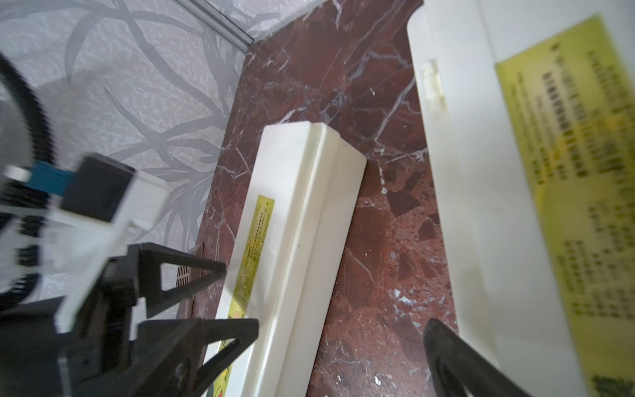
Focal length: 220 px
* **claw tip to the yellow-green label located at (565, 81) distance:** 133 millimetres
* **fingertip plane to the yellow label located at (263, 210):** 121 millimetres
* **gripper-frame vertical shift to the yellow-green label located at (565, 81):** 87 millimetres up
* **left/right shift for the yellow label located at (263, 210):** 46 millimetres left
